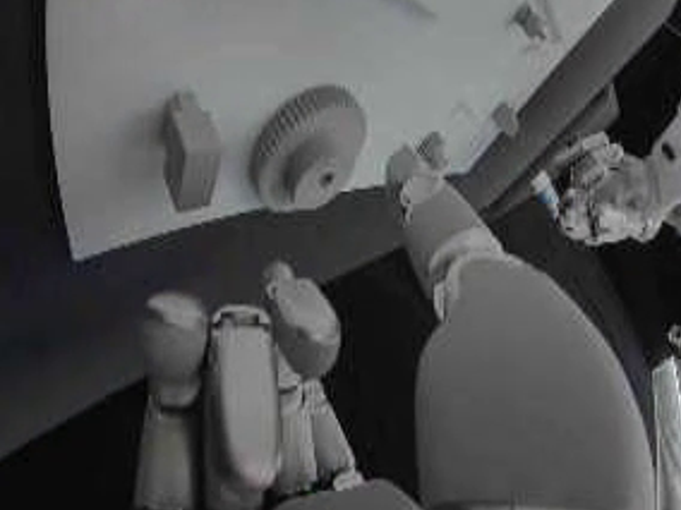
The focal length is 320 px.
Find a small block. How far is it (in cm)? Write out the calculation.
Position in the image: (190, 154)
Endpoints: (191, 94), (191, 209)
Span in the image = 209 - 94 = 115 px
True span ≈ 3.0 cm
Depth = focal length * true span / span in the image = 320 * 3.0 / 115 = 8.3 cm
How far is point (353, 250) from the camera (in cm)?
35.8
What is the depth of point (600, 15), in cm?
22.9
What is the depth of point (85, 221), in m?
0.092
